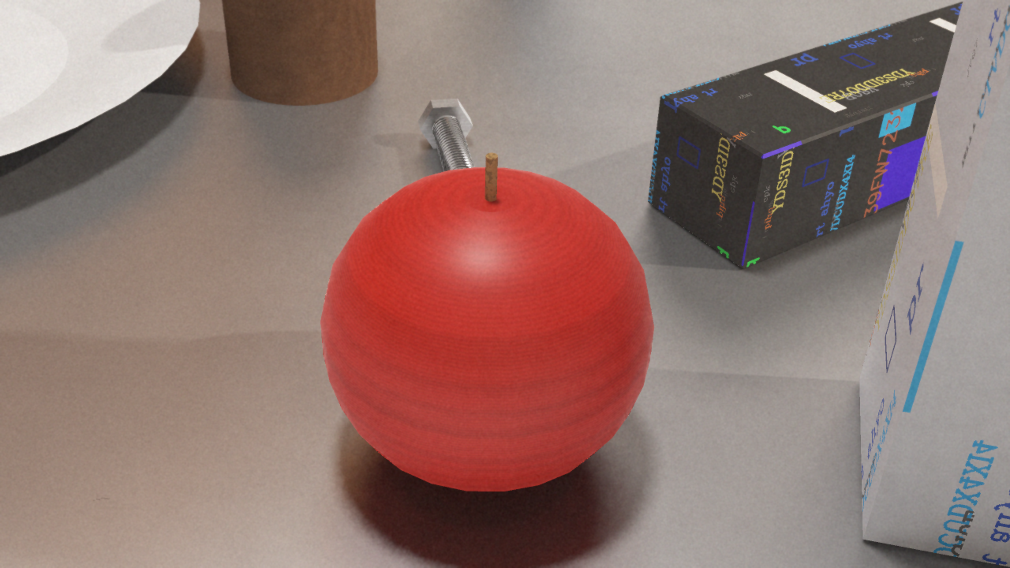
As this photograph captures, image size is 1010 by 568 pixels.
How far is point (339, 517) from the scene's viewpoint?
26.1 centimetres

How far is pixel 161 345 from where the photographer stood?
0.31 metres

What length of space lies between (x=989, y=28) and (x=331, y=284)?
0.14 metres

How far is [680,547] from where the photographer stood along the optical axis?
0.843ft

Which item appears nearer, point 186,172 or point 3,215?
point 3,215

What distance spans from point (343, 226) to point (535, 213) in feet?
0.42

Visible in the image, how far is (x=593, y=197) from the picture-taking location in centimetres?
37.4

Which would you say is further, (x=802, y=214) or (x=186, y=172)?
(x=186, y=172)

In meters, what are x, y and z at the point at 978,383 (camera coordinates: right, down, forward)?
(0.093, 0.019, 0.229)

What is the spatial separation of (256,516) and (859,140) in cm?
20.4

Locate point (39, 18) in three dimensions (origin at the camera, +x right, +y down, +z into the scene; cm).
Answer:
(-18.5, -10.6, 46.4)

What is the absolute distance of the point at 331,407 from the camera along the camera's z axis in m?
0.29

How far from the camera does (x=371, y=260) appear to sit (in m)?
0.24

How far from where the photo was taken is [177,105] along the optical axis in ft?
1.37

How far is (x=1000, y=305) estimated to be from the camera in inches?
8.56

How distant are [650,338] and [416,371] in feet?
0.18

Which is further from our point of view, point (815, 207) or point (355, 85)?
point (355, 85)
